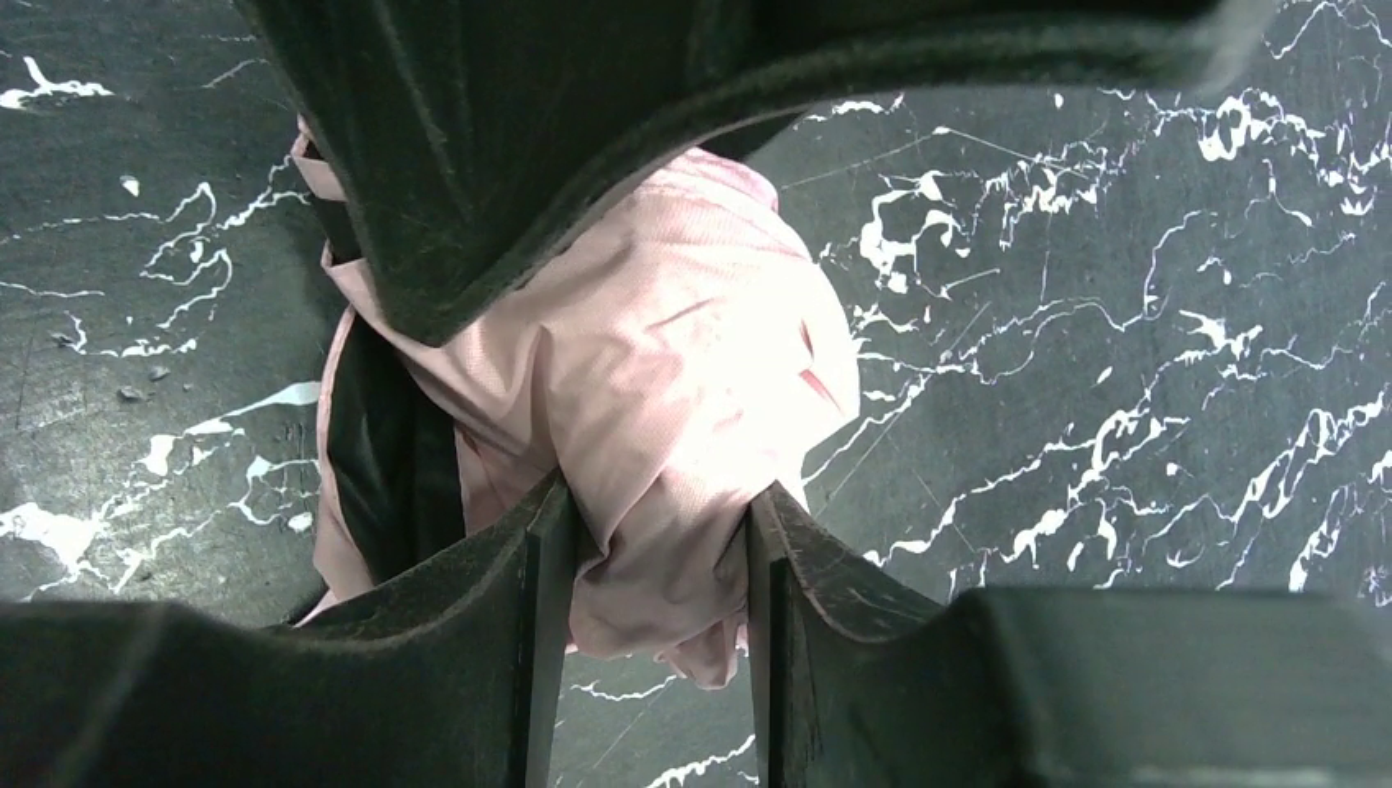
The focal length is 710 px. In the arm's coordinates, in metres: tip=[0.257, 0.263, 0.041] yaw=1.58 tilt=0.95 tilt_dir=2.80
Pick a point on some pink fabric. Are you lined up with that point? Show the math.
Pink fabric: at (673, 378)
Spot straight below the gripper: (659, 485)
Offset right in the image: about -0.009 m
Offset up in the image: about 0.022 m
Image right, in the arm's axes = (cos(yaw), sin(yaw)) = (cos(1.58), sin(1.58)) = (-0.009, 1.000)
Image up, in the arm's axes = (-sin(yaw), cos(yaw)) = (-1.000, -0.009)
Move = offset right * image right + offset up * image up = -0.009 * (-0.009, 1.000) + 0.022 * (-1.000, -0.009) = (-0.022, -0.009) m
New position = tip + move = (0.257, 0.263) + (-0.022, -0.009) = (0.235, 0.254) m
Length of the move = sqrt((-0.022)^2 + (-0.009)^2) = 0.024 m
Lined up (within 0.02 m)? 0.024 >= 0.02, so no
